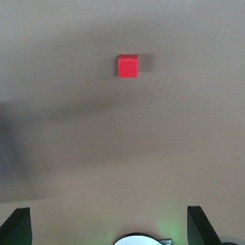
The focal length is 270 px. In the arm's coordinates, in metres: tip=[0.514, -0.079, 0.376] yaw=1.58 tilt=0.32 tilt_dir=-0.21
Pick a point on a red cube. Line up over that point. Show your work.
Red cube: at (127, 66)
Spot straight below the gripper: (132, 68)
Gap right in the image: about -0.009 m
Gap up in the image: about 0.005 m
Image right, in the arm's axes = (cos(yaw), sin(yaw)) = (cos(1.58), sin(1.58)) = (-0.009, 1.000)
Image up, in the arm's axes = (-sin(yaw), cos(yaw)) = (-1.000, -0.009)
Move = gap right * image right + gap up * image up = -0.009 * (-0.009, 1.000) + 0.005 * (-1.000, -0.009) = (-0.005, -0.009) m
New position = tip + move = (0.514, -0.079) + (-0.005, -0.009) = (0.509, -0.088) m
Distance to move = sqrt((-0.005)^2 + (-0.009)^2) = 0.010 m
Lined up before the move (within 0.02 m)? 0.010 < 0.02, so yes
